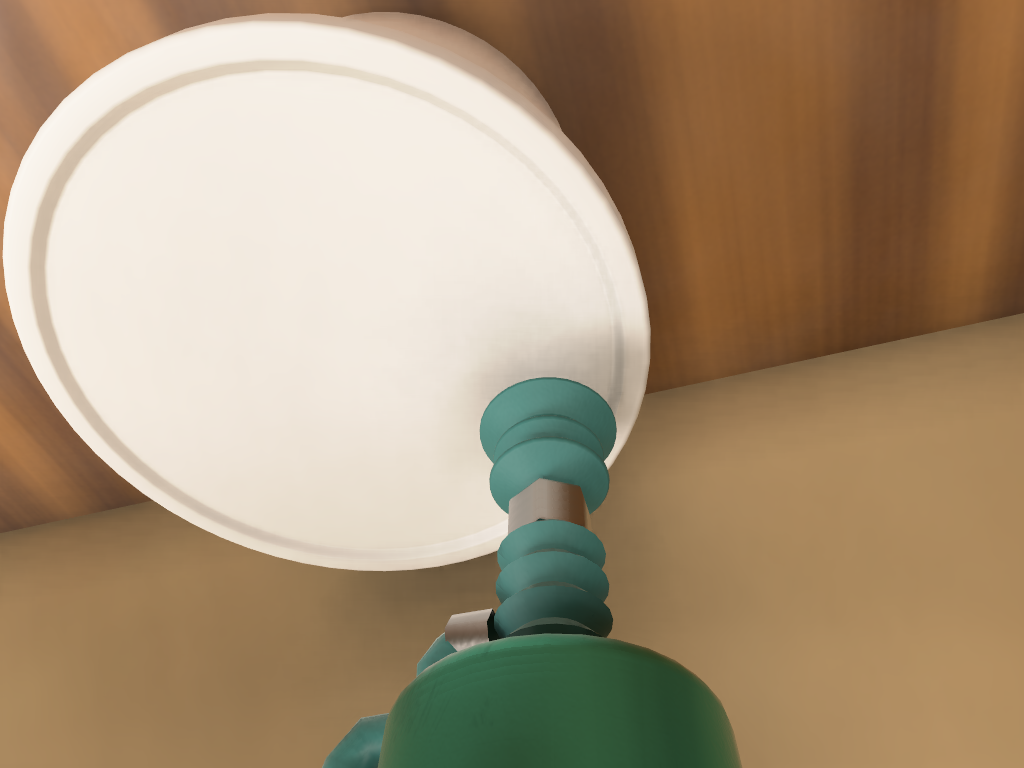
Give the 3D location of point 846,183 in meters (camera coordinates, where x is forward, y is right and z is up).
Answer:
(0.201, 0.099, 0.059)

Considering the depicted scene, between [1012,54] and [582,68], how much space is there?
0.113 meters

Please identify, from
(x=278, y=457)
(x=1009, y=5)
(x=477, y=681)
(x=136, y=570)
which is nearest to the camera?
(x=477, y=681)

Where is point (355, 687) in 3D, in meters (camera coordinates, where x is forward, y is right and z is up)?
(0.185, -0.043, -0.083)

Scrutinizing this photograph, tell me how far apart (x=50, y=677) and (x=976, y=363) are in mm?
314

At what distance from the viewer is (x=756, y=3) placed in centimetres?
17.5

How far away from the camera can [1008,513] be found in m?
0.170

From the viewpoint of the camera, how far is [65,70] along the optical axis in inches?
7.41

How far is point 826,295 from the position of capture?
22.3 cm

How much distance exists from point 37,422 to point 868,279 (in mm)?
306

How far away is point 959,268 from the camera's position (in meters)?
0.216

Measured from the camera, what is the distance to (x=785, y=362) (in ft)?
0.784

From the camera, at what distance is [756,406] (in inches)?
8.93

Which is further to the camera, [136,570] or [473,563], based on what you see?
[136,570]

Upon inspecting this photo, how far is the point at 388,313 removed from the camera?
12.9 centimetres

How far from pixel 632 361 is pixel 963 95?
13.6cm

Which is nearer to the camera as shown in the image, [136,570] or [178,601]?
[178,601]

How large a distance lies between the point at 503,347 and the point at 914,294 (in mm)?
162

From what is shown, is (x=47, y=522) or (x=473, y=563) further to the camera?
(x=47, y=522)

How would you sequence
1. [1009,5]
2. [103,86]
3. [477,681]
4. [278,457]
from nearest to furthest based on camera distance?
[477,681]
[103,86]
[278,457]
[1009,5]

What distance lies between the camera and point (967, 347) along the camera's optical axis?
0.220 meters

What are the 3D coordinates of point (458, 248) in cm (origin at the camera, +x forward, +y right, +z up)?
(12.1, -1.0, 2.4)

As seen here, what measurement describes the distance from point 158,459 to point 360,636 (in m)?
0.081
